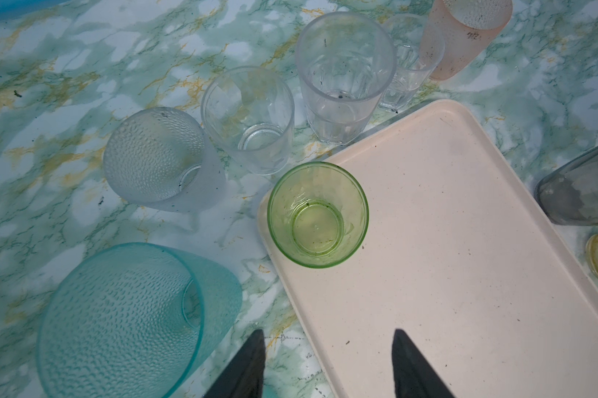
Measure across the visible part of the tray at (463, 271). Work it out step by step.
Physical size: about 27.2 cm
Edge pixels: (333, 391), (568, 251)
Size in pixels = sqrt((568 - 333)^2 + (391 - 251)^2) = 274 px
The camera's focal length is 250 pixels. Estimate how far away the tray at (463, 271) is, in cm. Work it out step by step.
Depth = focal length * physical size / size in pixels = 250 * 27.2 / 274 = 24.8 cm
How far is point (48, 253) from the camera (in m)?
0.234
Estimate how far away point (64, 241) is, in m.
0.238
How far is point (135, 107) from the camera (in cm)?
27.4
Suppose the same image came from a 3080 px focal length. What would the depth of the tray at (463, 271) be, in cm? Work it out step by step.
Depth = focal length * physical size / size in pixels = 3080 * 27.2 / 274 = 305.8 cm
